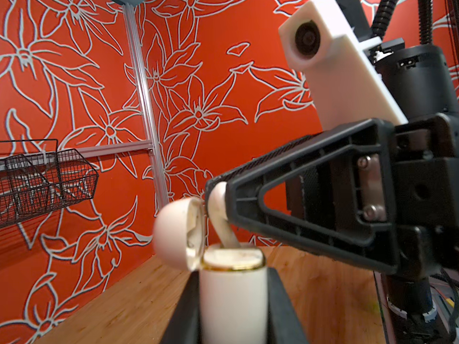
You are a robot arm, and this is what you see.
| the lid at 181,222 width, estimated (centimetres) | 2 |
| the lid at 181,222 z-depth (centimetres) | 8 |
